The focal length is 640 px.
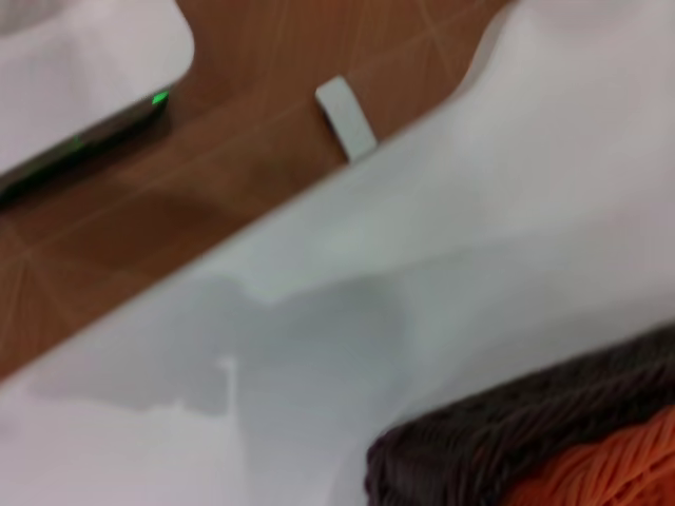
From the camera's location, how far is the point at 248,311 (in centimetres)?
26.4

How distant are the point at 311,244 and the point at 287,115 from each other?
0.056 metres

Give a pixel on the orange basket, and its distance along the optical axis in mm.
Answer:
(622, 475), 232 mm

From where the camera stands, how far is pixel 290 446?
0.897 ft

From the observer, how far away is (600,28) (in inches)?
13.52

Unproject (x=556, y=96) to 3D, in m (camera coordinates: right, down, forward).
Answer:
(0.109, -0.081, 0.330)

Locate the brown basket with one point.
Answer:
(496, 448)

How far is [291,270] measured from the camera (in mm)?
271

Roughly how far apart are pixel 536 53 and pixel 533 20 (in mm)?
16

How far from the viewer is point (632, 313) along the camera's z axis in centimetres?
35.1

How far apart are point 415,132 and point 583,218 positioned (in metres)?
0.110

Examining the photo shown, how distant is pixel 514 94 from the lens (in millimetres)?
319

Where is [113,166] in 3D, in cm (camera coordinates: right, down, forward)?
(-8.7, -3.3, 24.3)

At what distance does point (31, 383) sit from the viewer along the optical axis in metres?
0.231

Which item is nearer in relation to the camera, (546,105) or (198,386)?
(198,386)

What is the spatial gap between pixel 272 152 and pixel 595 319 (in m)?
0.195

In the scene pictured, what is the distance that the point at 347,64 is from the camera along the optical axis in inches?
11.12

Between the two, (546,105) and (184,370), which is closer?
(184,370)
